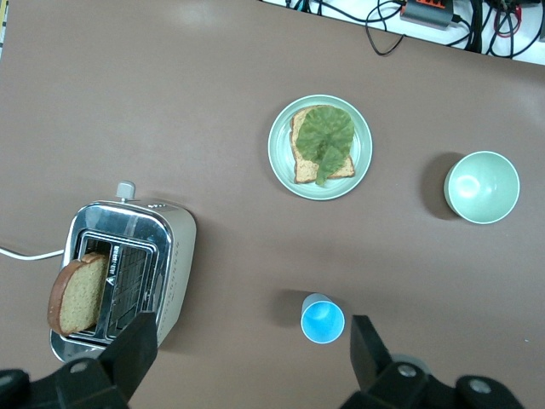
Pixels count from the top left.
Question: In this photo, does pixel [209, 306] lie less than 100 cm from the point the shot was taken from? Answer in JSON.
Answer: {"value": true}

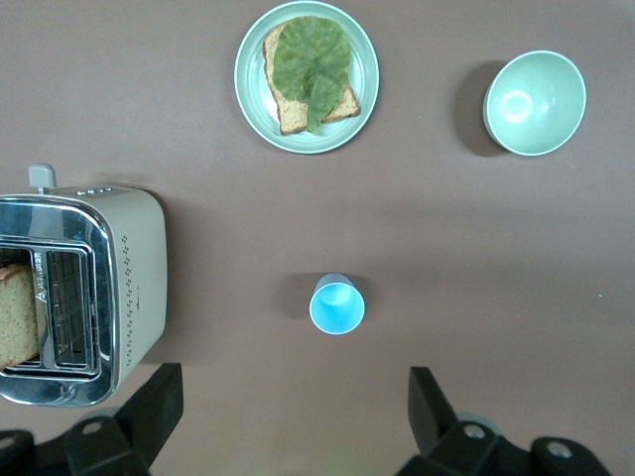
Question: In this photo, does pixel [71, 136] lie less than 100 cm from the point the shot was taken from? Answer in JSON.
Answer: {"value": true}

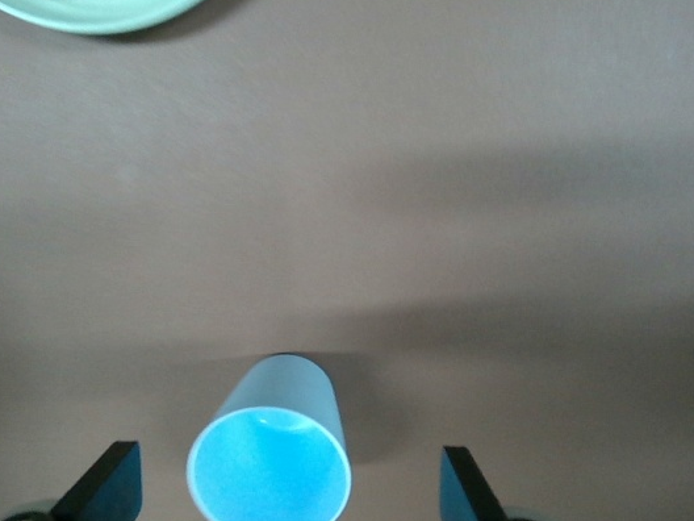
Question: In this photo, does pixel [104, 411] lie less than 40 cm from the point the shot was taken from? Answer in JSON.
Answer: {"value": true}

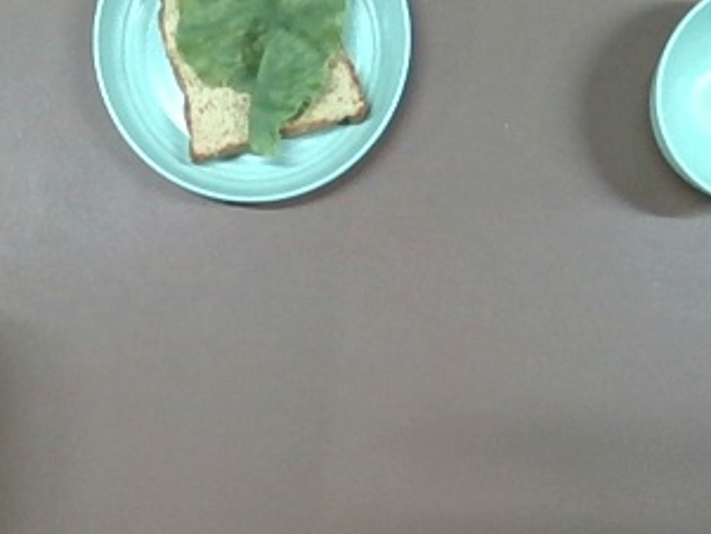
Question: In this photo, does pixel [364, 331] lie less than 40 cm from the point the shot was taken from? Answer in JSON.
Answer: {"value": false}

